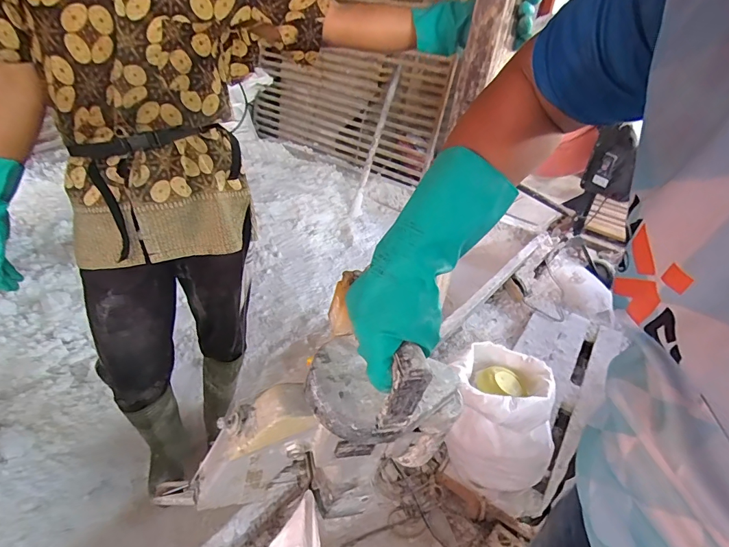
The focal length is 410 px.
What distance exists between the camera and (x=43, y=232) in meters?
2.195

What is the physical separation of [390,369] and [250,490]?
0.272m

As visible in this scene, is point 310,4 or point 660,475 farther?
point 310,4

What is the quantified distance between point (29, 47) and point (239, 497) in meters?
0.877

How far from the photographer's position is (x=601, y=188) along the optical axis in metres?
1.877

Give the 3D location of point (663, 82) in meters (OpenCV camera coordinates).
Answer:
(0.175, -0.112, 0.239)

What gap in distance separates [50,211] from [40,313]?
0.908 m

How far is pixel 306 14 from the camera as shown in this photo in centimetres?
78.3

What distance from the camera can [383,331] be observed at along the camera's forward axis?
392 mm

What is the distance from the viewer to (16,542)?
1.061m

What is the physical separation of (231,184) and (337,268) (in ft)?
4.807

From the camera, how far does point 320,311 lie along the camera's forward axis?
1983mm

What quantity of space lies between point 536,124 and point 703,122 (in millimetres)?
196

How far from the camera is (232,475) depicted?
1.590ft

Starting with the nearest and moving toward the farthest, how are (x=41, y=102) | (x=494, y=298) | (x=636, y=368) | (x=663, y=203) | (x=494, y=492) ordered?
(x=663, y=203) → (x=636, y=368) → (x=41, y=102) → (x=494, y=492) → (x=494, y=298)

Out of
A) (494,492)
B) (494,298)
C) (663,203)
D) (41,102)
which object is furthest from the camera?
(494,298)

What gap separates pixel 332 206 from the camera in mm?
2912

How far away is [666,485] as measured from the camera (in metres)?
0.235

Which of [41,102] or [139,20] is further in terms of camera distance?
[41,102]

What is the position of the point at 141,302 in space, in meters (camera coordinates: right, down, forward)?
(-0.506, 0.066, 0.936)

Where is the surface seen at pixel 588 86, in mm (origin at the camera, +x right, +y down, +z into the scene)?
(179, -149, 327)

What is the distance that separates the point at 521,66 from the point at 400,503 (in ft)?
3.980

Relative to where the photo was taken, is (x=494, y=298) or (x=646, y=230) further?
(x=494, y=298)
